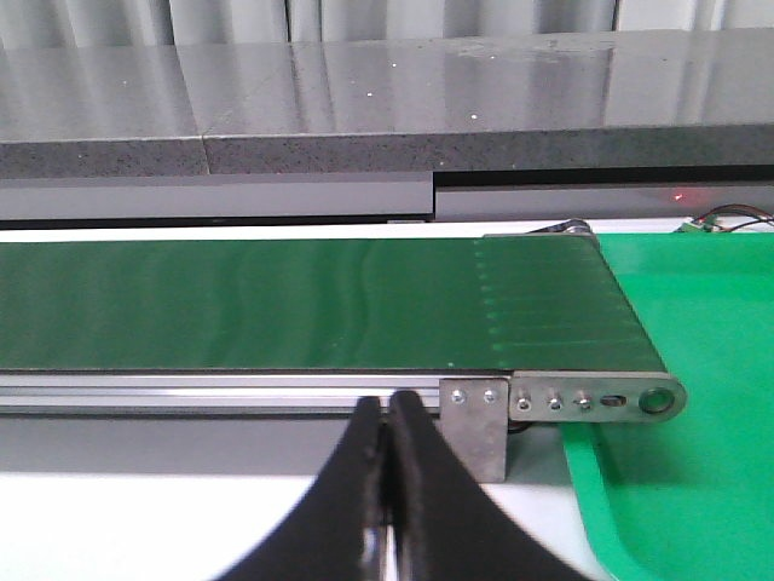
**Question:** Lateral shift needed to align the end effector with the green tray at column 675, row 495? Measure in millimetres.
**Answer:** 142 millimetres to the right.

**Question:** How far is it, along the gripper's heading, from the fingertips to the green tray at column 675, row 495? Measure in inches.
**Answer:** Roughly 5.8 inches.

